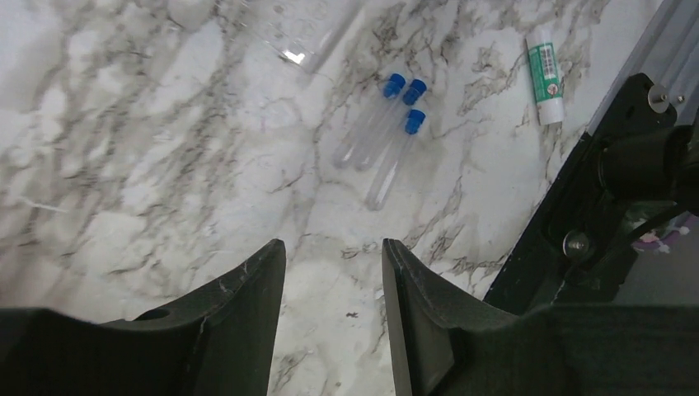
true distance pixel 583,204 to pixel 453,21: 20.3 cm
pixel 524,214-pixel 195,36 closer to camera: pixel 195,36
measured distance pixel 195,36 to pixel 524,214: 30.0 cm
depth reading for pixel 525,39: 32.0 cm
